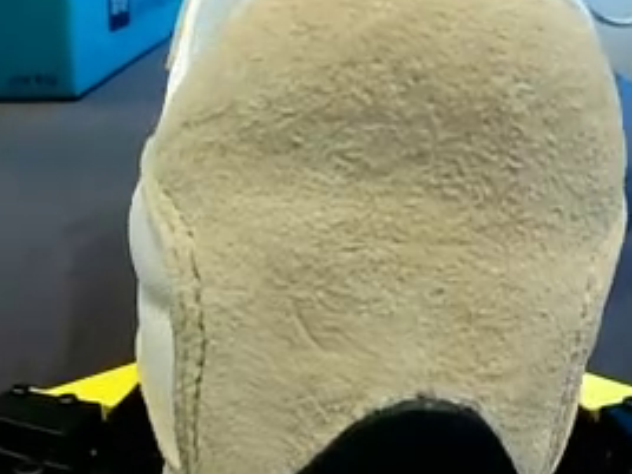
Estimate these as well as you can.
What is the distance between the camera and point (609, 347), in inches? The camera is 6.3in from point (609, 347).
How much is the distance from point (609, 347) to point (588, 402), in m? Around 0.100m, point to point.
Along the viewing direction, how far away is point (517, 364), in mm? About 56mm from the camera.
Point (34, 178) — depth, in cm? That's 25.5cm.
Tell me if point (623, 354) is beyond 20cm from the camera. No.
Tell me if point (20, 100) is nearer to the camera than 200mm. No.
